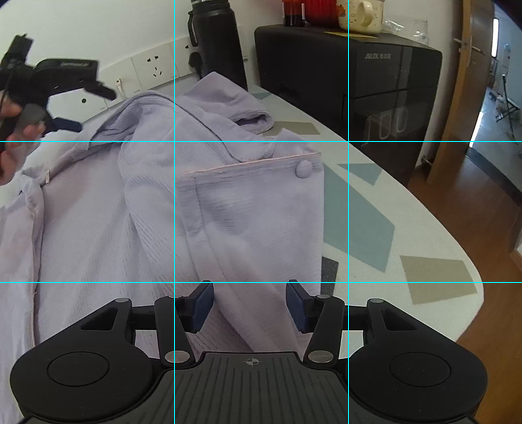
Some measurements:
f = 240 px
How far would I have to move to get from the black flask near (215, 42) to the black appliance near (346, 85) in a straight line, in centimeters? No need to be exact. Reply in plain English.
26 centimeters or so.
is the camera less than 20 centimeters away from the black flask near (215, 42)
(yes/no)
No
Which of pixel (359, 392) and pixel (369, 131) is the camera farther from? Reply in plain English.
Pixel (369, 131) sits farther back.
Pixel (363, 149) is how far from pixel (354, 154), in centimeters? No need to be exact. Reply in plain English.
Just about 12 centimeters.
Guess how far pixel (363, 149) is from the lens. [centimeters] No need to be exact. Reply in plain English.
It's about 40 centimeters away.
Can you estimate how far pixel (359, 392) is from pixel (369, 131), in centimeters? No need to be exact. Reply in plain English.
About 42 centimeters, straight-line.
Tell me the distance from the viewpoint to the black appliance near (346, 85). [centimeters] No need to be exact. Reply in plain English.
Roughly 29 centimeters.
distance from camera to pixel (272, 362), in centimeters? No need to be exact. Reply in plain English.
Estimated at 5 centimeters.
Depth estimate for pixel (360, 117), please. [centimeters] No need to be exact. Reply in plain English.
That's 33 centimeters.
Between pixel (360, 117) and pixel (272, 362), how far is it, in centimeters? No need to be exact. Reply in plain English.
roughly 38 centimeters
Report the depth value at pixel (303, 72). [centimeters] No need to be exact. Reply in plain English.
It's 36 centimeters away.
